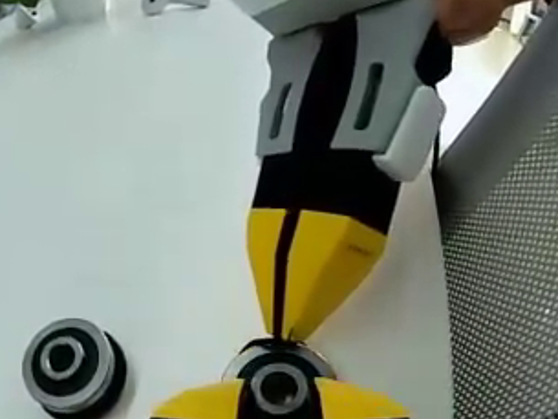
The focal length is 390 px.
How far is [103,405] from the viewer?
124 millimetres

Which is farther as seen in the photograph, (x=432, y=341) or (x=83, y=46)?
(x=83, y=46)

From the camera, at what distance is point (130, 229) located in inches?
8.15

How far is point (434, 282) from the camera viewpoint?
0.590 ft

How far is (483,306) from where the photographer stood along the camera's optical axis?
17.7 cm

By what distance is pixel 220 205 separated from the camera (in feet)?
0.729

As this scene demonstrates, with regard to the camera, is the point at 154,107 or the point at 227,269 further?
the point at 154,107

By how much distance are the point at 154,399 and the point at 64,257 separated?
0.101 metres

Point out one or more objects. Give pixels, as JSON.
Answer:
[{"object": "rubber ring", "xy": [249, 359]}]

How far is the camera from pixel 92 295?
173 mm

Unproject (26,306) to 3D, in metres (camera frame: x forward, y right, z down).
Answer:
(0.165, -0.131, 0.050)

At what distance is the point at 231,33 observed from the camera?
0.482m

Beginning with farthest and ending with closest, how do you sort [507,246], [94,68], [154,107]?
[94,68] → [154,107] → [507,246]

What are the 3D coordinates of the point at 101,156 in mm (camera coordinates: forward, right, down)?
(264, -131, -39)

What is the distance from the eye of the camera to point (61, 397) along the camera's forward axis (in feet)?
0.377

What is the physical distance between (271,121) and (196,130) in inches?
5.67

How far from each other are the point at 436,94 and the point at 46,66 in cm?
52.3

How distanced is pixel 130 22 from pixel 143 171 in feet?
1.528
